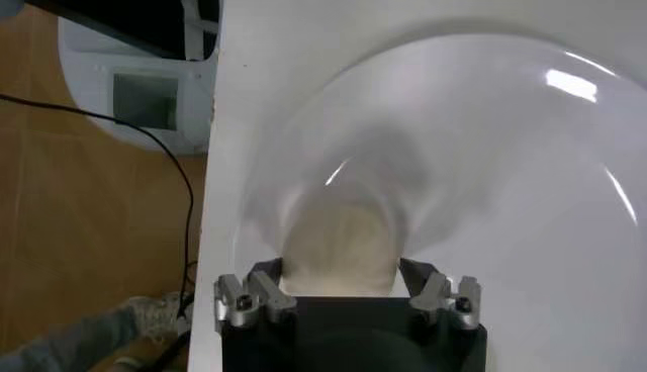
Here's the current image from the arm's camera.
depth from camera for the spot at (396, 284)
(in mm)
251 mm
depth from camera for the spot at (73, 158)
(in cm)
110.7 cm
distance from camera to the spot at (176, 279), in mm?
1081 mm
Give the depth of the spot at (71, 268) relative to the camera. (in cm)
111.8 cm
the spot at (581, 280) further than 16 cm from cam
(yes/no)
yes
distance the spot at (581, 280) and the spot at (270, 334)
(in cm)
22.1 cm
